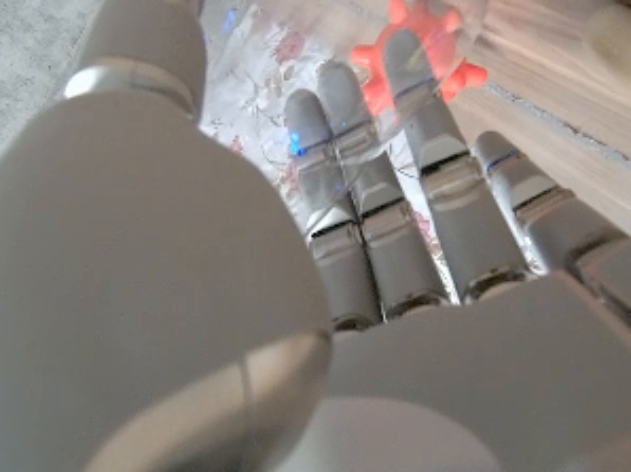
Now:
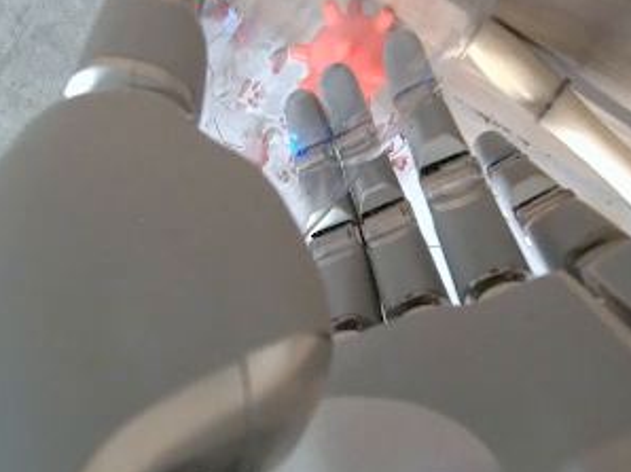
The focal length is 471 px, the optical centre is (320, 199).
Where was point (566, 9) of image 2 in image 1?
out of view
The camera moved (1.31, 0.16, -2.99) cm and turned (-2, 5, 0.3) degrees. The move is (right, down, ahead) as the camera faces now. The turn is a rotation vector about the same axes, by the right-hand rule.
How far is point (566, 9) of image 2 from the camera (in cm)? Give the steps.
Match in image 1: out of view, so can't triangulate
Depth by eye ≈ 14.7 cm
